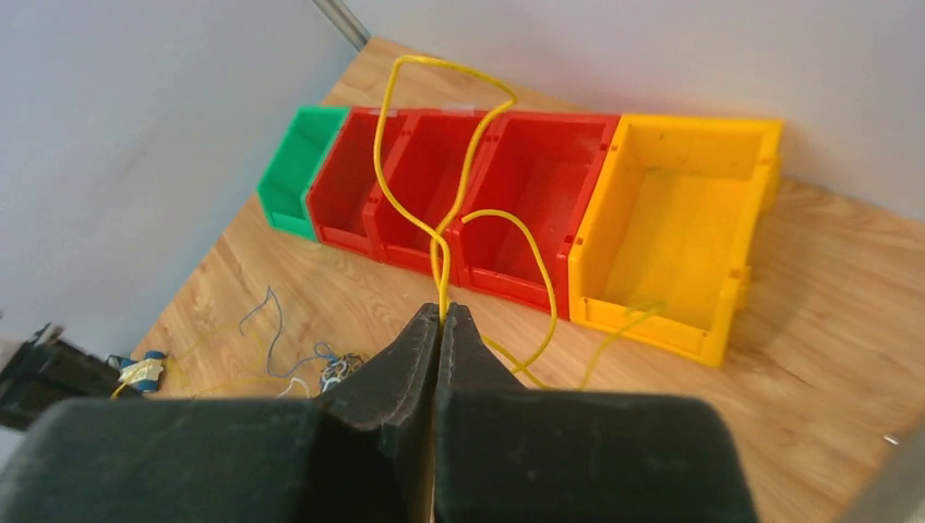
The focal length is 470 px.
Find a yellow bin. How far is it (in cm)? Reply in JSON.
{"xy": [688, 179], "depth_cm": 42.8}
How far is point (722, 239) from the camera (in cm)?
39.6
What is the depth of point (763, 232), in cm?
38.6
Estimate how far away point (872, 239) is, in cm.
34.7
